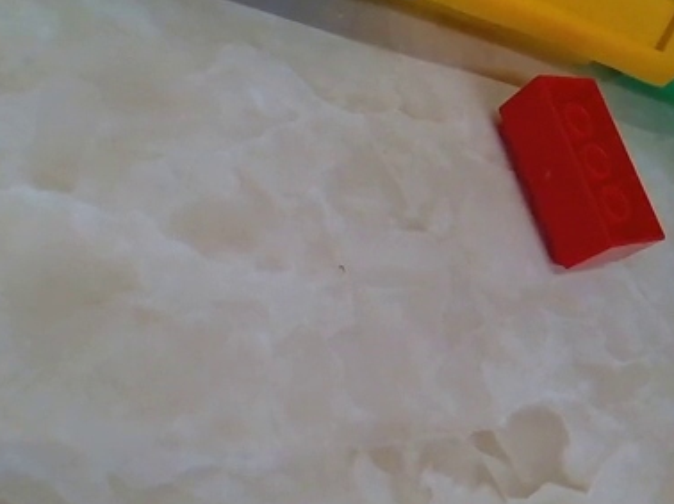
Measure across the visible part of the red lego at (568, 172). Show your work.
Actual size ≈ 3.7 cm
Opposite edges: (524, 192), (625, 147)
Size in the image = √((625 - 524)² + (192 - 147)²) = 111 px
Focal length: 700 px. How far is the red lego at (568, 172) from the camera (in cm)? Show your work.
Depth = focal length × actual size / size in the image = 700 × 3.7 / 111 = 23.3 cm
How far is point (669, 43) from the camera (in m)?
0.253
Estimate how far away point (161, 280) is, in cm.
17.4
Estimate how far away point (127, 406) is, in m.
0.159
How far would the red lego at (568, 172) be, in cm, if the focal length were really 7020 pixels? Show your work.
Depth = focal length × actual size / size in the image = 7020 × 3.7 / 111 = 234.0 cm
